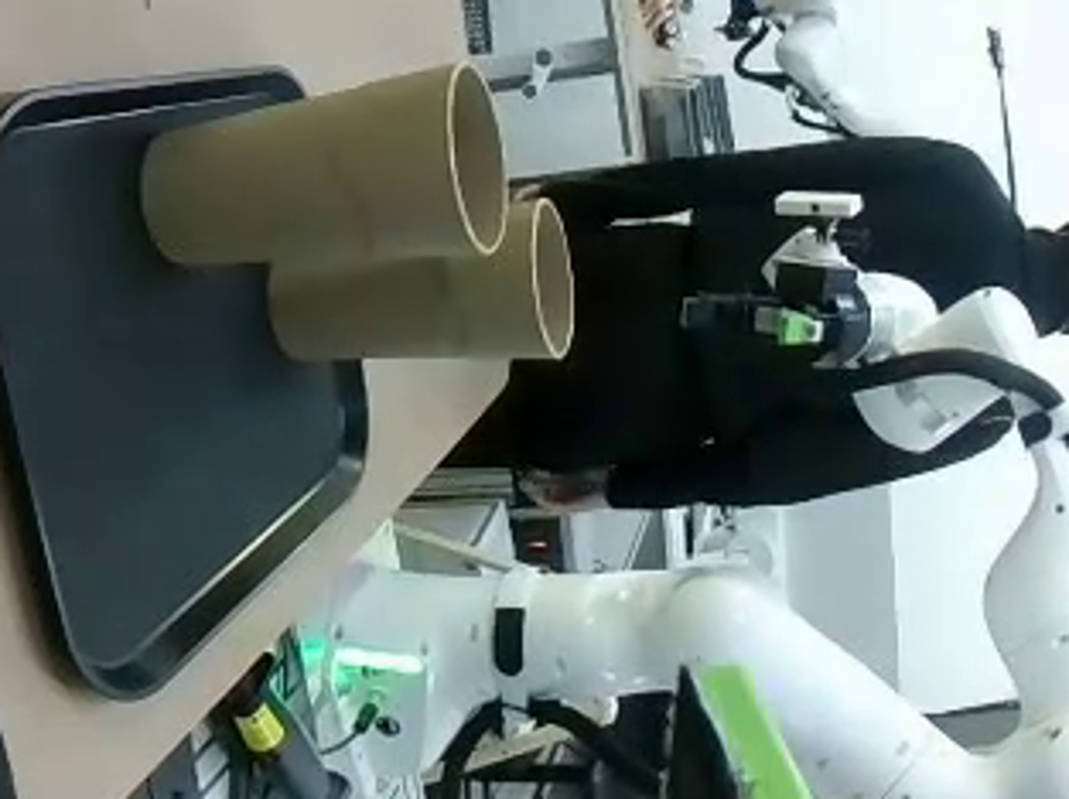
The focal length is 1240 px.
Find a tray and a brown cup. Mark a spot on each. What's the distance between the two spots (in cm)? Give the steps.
Tray: pixel (179, 455), depth ≈ 58.6 cm
Brown cup: pixel (384, 169), depth ≈ 51.9 cm
Gap in the image plane ≈ 16.3 cm
Depth gap = 58.6 − 51.9 = 6.7 cm
Total distance = √(gap in the image plane² + depth gap²) = √(16.3² + 6.7²) = 17.6 cm
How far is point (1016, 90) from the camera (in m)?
3.150
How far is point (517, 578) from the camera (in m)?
1.034
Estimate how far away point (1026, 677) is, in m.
0.928
